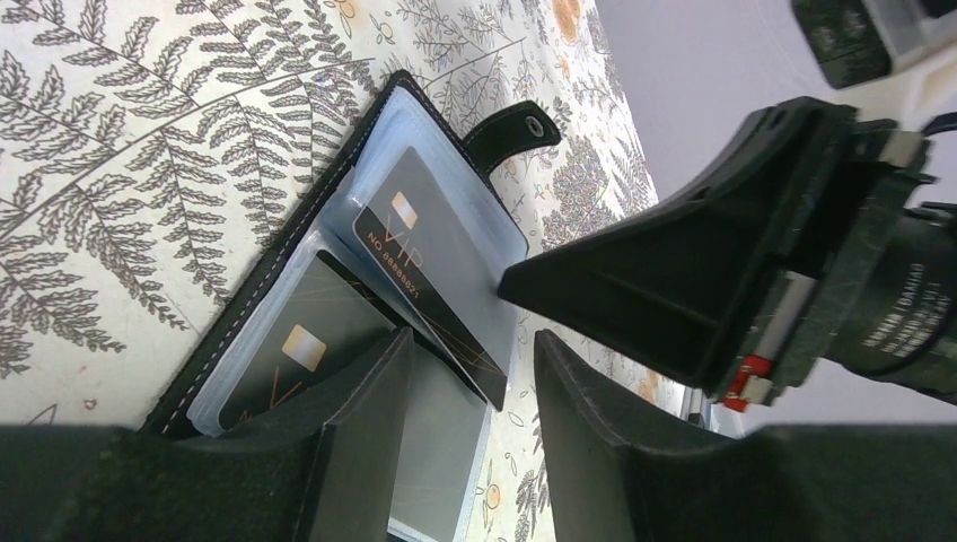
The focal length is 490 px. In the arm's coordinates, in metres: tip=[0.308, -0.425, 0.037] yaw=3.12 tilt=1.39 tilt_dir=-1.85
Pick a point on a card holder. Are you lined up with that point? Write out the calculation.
Card holder: pixel (519, 130)
Spot straight below the gripper: (432, 344)
Error right in the picture ≈ 0.026 m
Error up in the picture ≈ 0.095 m
Picture right, in the arm's axes = (cos(yaw), sin(yaw)) = (cos(3.12), sin(3.12)) = (-1.000, 0.022)
Picture up, in the arm's axes = (-sin(yaw), cos(yaw)) = (-0.022, -1.000)
Move = error right × picture right + error up × picture up = 0.026 × (-1.000, 0.022) + 0.095 × (-0.022, -1.000) = (-0.028, -0.094) m
Goal = tip + move = (0.308, -0.425) + (-0.028, -0.094) = (0.280, -0.519) m
Distance to move = √((-0.028)² + (-0.094)²) = 0.098 m
Lined up (within 0.02 m)? 0.098 ≥ 0.02, so no
